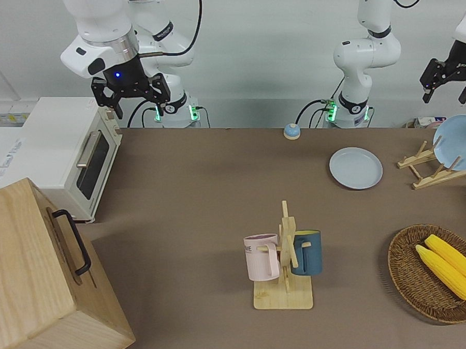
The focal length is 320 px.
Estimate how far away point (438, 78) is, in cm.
73.1
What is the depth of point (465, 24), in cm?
60.9
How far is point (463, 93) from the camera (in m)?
0.77
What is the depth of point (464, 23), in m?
0.61
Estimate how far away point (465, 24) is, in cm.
60.9
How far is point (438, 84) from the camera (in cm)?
73.2
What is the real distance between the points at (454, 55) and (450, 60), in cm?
1.5
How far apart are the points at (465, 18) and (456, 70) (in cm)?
11.6
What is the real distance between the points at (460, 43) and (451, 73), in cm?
6.6
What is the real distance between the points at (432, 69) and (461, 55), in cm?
5.9
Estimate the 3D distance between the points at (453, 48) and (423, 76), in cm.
7.8
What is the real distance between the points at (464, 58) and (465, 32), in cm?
8.1
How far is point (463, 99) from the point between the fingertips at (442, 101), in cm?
4.5
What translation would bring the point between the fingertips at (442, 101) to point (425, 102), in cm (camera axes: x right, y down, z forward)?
-4.8, 0.6, -1.1
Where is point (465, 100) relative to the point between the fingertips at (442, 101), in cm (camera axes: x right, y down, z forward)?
4.9, 0.1, -1.2
